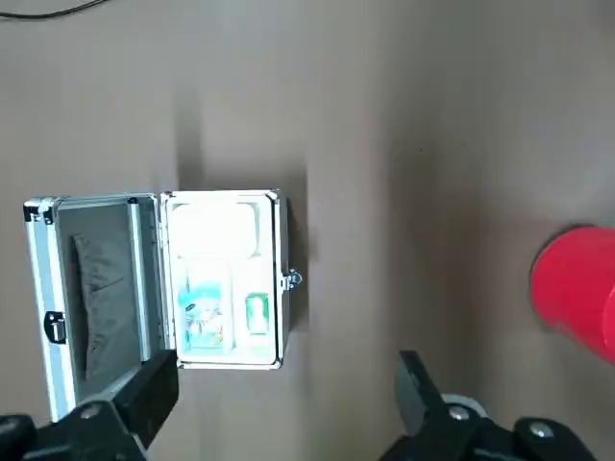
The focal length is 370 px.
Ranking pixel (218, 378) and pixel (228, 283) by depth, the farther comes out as pixel (218, 378).
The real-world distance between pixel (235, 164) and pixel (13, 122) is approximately 38 centimetres.
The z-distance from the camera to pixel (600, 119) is 57 centimetres.
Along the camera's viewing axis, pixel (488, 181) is 59 centimetres out.
